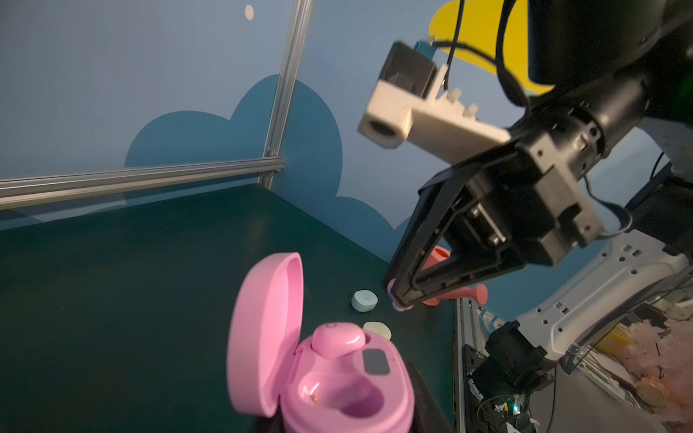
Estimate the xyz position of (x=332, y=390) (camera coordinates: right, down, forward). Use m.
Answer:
(-0.003, 0.046, 0.077)

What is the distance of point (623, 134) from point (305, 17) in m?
0.697

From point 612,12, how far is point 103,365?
0.494m

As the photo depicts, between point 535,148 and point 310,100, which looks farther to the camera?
point 310,100

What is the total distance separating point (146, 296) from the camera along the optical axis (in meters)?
0.355

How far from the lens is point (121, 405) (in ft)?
0.833

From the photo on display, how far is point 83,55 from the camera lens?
1.137 feet

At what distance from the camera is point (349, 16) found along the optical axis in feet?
1.925

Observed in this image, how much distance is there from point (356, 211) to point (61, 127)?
0.603m

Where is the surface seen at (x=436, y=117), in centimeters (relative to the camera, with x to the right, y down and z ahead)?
(5.2, -6.1, 13.4)

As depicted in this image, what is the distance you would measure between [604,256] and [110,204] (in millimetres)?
823

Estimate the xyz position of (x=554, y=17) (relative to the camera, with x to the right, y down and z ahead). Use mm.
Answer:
(117, -112, 134)

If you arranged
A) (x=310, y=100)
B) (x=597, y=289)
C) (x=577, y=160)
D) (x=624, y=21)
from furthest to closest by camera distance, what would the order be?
1. (x=310, y=100)
2. (x=597, y=289)
3. (x=577, y=160)
4. (x=624, y=21)

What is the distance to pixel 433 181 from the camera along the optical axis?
0.173 metres

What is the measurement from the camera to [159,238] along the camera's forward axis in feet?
1.472

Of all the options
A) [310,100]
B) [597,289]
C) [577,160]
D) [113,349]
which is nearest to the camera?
[577,160]

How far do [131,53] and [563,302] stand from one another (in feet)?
2.512

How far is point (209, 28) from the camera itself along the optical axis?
18.23 inches

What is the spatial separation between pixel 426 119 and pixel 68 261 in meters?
0.505

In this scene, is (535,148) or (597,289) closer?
(535,148)

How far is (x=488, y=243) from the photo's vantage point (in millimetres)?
145

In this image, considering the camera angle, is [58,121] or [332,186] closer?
[58,121]

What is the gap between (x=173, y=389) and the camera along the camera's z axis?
282 millimetres
